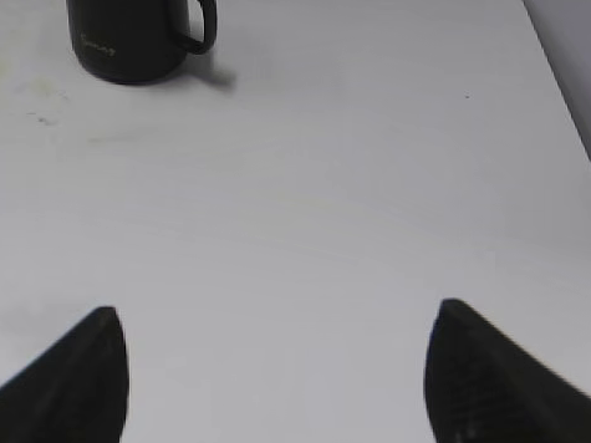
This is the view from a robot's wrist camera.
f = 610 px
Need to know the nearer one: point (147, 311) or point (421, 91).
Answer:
point (147, 311)
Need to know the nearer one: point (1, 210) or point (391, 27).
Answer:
point (1, 210)
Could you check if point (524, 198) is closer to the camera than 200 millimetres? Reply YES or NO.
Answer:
NO
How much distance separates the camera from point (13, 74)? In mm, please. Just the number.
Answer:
447
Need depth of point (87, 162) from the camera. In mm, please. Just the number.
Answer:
406
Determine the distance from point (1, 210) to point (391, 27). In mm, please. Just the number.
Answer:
356
